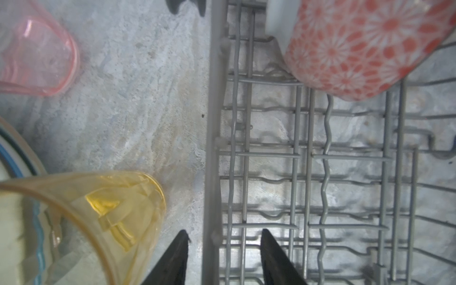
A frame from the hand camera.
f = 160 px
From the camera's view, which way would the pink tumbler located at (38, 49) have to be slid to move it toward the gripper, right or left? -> right
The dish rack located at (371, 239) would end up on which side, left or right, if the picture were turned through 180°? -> left
